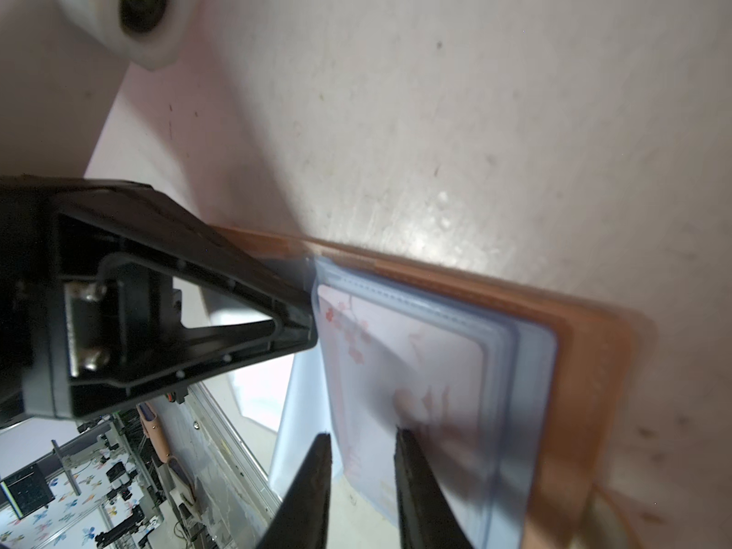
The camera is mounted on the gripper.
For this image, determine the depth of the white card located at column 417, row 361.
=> 8.9 centimetres, roughly.
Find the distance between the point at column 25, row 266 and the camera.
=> Roughly 8.6 centimetres from the viewpoint.
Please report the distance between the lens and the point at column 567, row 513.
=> That's 7.9 centimetres.
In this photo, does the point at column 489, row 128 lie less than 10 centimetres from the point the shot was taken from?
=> Yes.
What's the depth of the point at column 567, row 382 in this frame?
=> The point at column 567, row 382 sits about 6.9 centimetres away.
